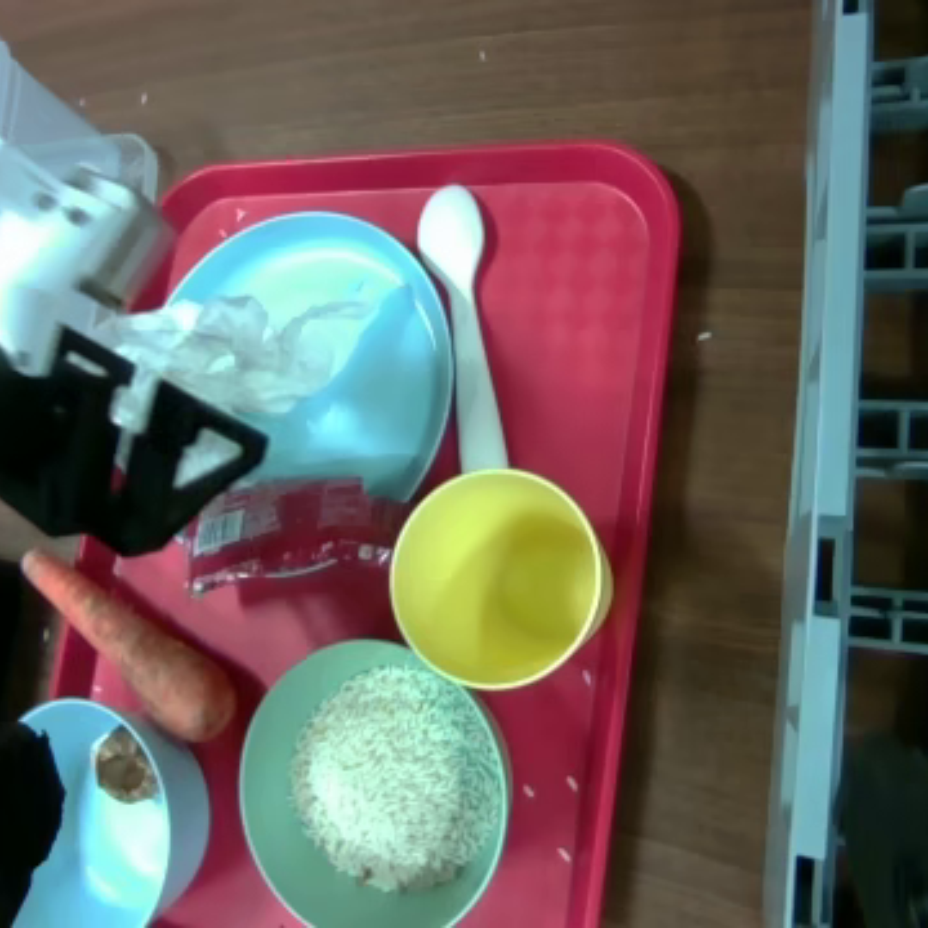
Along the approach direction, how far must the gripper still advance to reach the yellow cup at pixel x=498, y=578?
9.4 in or so.
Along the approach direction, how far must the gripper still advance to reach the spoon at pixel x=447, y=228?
13.5 in or so.
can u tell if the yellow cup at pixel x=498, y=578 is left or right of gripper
Should be right.
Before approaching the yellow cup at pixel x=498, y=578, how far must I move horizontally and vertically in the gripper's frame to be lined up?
You'd move 0.9 in right and 5.0 in down.
